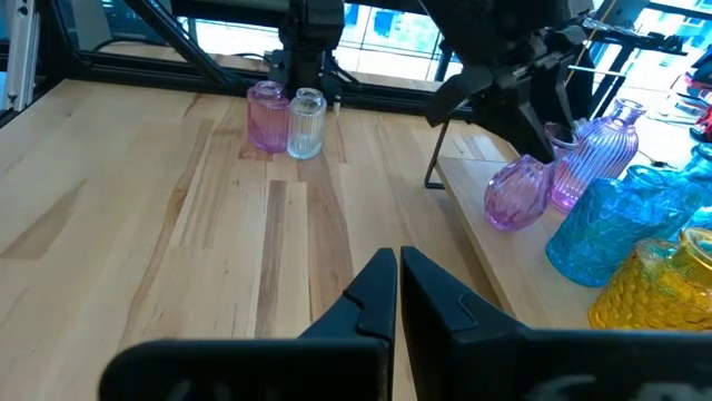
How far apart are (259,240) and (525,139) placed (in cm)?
26.8

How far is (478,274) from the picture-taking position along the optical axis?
385mm

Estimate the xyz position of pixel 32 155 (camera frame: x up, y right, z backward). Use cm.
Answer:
(5.2, -37.2, -40.3)

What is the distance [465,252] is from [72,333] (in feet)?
1.189

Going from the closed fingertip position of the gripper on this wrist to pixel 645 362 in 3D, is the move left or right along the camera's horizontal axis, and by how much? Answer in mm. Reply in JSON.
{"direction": "right", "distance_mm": 17}

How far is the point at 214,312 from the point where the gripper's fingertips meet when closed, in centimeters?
24.1

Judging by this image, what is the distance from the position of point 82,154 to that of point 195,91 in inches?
8.42

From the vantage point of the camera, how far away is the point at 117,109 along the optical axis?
506 millimetres

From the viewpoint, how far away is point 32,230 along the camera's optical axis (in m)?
0.326

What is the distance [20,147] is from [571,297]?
60.3 cm

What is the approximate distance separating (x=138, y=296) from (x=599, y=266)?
399mm

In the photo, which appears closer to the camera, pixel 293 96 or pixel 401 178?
pixel 401 178

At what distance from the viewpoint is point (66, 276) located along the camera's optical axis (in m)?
0.297

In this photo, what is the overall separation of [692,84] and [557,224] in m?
4.888

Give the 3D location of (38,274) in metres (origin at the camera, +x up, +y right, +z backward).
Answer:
(-0.060, -0.267, -0.294)

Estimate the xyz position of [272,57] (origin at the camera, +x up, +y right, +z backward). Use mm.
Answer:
(260, -163, -649)

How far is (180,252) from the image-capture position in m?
0.338

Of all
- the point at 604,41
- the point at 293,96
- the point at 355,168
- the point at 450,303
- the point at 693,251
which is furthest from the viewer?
the point at 604,41

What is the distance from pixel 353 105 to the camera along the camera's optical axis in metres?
0.640

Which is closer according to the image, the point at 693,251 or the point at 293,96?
the point at 693,251

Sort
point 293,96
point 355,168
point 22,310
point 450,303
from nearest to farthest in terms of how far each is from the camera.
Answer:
point 450,303 → point 22,310 → point 355,168 → point 293,96

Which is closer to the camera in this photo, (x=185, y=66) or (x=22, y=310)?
(x=22, y=310)

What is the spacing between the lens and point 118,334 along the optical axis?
269mm

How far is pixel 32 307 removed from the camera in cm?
27.2

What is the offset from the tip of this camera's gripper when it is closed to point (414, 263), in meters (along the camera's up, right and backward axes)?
(0.003, 0.003, 0.018)

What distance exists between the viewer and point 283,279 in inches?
13.24

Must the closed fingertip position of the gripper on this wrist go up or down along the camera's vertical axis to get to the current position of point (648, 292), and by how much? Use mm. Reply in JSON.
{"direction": "down", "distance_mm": 47}
